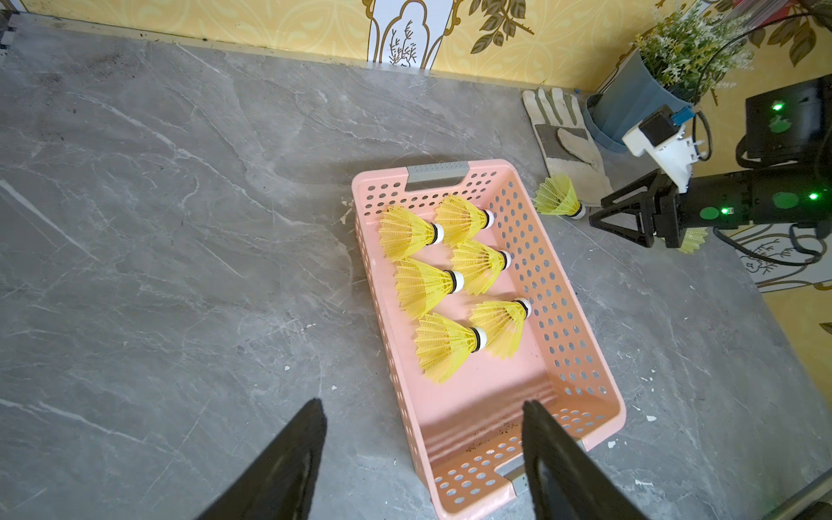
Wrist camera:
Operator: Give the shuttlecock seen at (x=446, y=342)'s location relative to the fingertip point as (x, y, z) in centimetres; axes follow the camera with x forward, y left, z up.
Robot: (20.7, -3.0, -3.8)
